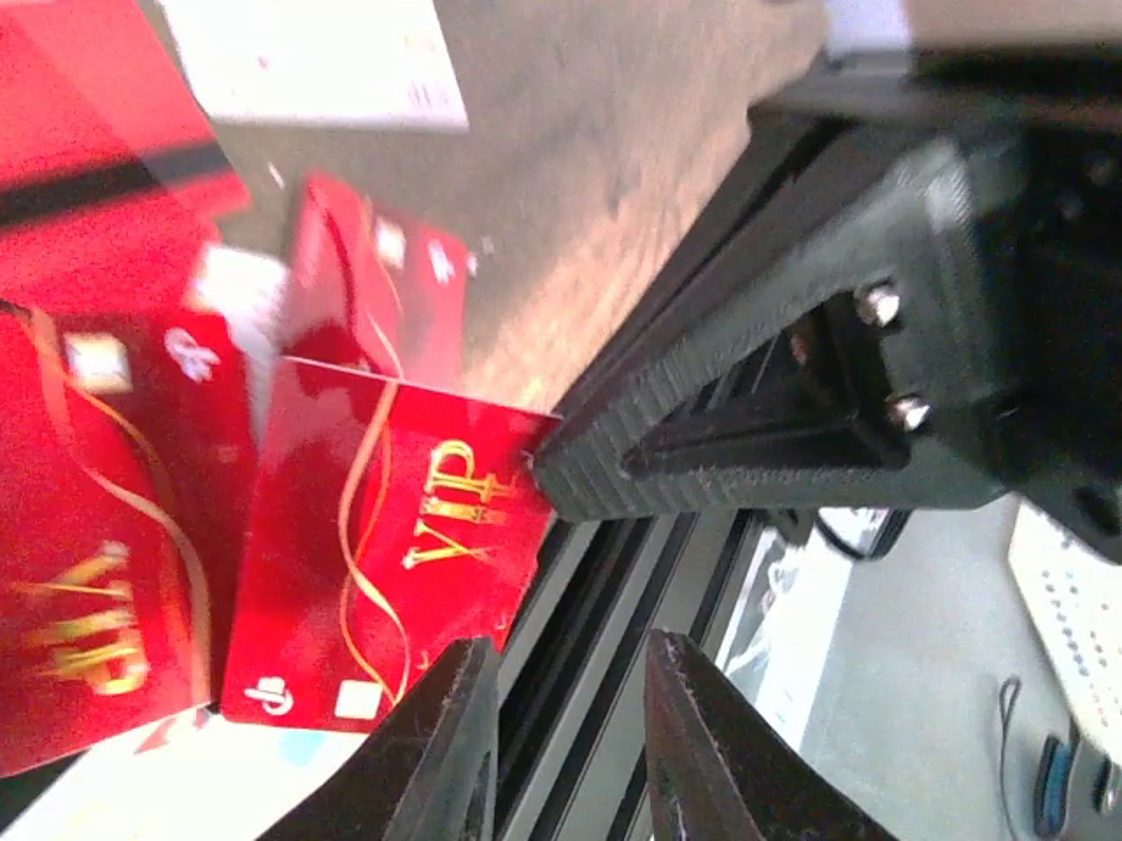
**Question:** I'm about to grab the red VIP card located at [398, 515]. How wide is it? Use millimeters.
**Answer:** The width across the red VIP card located at [398, 515] works out to 53 mm.

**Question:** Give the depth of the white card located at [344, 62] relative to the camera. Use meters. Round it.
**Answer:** The depth of the white card located at [344, 62] is 0.20 m.

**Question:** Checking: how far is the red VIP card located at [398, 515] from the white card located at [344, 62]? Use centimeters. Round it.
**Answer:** The straight-line distance between the red VIP card located at [398, 515] and the white card located at [344, 62] is 14 cm.

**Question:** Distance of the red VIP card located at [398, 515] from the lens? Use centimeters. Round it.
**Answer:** Along the camera's viewing axis, the red VIP card located at [398, 515] is 13 cm out.

